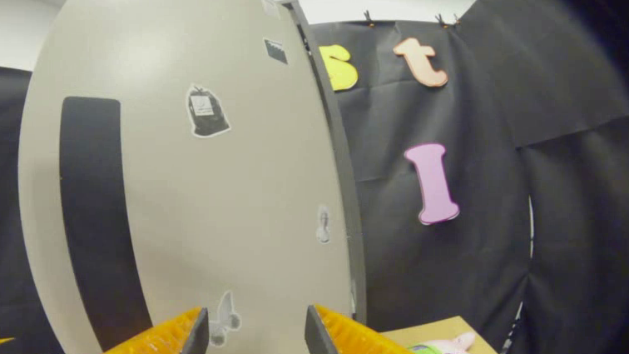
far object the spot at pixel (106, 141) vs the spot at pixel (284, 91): spot at pixel (284, 91)
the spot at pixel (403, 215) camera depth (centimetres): 87.6
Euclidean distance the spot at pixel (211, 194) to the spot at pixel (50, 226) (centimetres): 11.5
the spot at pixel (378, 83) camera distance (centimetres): 94.7
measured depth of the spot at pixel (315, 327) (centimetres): 11.6
